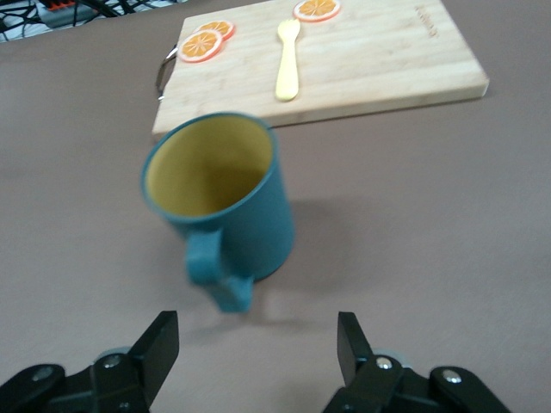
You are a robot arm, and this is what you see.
Edge to edge, the cup spans 65 millimeters.
In the real world, the longest dimension of the cup is about 120 millimeters.
The camera sees the cup at a depth of 274 millimeters.
